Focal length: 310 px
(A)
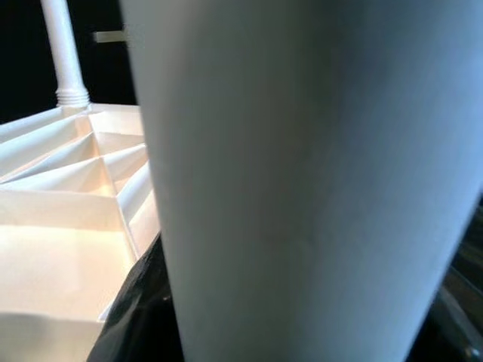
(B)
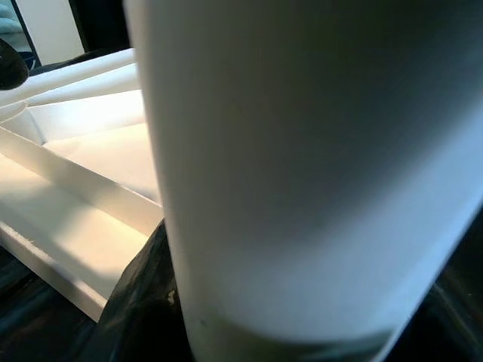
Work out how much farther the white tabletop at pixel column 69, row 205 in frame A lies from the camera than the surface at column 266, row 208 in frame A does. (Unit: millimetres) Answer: 184
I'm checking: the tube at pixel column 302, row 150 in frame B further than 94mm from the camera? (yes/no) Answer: No.
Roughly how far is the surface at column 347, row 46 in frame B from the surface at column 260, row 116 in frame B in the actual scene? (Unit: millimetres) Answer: 15
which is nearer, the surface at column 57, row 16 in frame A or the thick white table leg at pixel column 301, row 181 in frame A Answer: thick white table leg at pixel column 301, row 181 in frame A
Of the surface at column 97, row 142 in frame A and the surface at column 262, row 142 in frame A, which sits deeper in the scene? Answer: surface at column 97, row 142 in frame A
